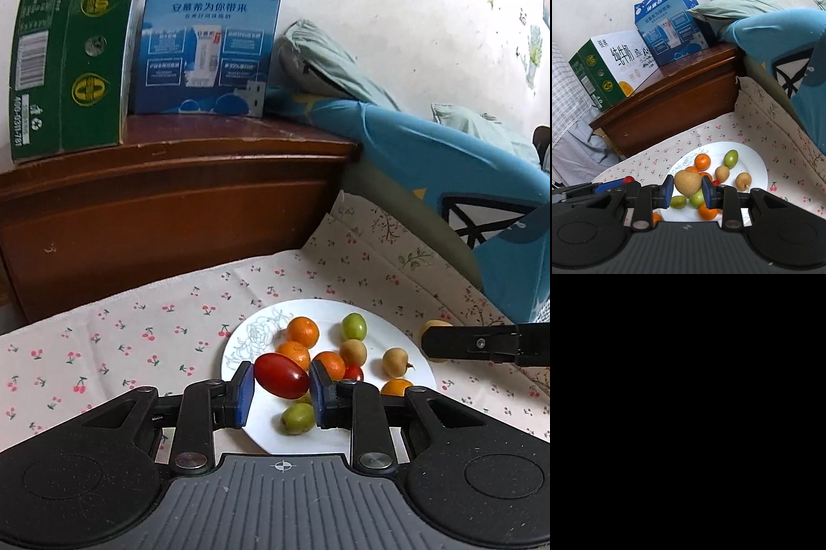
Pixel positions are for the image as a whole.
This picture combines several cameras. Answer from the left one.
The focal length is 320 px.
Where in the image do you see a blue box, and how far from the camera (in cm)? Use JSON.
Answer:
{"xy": [208, 55], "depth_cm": 43.6}

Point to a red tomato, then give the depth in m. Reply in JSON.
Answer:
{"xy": [281, 375], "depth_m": 0.140}

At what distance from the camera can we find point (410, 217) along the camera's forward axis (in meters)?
0.359

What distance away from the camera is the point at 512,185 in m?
0.242

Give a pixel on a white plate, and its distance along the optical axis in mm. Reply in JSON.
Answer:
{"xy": [383, 334], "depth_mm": 328}

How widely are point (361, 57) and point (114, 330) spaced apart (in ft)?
3.022

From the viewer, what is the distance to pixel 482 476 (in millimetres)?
44

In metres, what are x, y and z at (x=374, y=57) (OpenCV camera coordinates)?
(0.293, -0.663, 0.752)

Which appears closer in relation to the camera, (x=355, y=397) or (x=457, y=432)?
(x=457, y=432)

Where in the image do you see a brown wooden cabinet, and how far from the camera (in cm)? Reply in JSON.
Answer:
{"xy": [157, 203], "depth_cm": 32.2}

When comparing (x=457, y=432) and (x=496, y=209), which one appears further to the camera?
(x=496, y=209)

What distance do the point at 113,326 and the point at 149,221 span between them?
0.121 meters

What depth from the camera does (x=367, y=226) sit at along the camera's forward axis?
1.305ft

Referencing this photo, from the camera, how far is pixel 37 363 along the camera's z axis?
0.234 meters

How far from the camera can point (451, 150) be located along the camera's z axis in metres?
0.293

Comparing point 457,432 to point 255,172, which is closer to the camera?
point 457,432

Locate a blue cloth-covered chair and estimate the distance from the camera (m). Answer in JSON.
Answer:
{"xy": [474, 178], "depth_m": 0.278}

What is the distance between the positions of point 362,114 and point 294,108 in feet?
0.542

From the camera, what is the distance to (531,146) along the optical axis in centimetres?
116.5

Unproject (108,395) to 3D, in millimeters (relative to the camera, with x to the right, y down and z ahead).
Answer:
(-143, 101, 229)

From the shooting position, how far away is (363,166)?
1.361ft

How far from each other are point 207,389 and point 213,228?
0.300m

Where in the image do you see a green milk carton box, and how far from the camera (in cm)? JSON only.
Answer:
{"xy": [68, 76], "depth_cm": 19.2}
